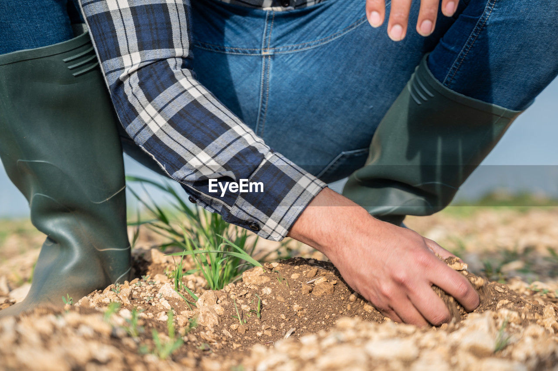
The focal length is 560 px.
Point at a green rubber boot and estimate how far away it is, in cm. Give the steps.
Pixel: (424, 150)
Edges: (366, 208), (476, 99)
Size in the image = sqrt((476 - 366)^2 + (208 - 99)^2) = 155 px
Physical size: about 19.6 cm
Depth = focal length * physical size / size in the image = 560 * 19.6 / 155 = 70.8 cm
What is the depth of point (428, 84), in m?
0.67
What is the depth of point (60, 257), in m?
0.65
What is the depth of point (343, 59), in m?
0.72
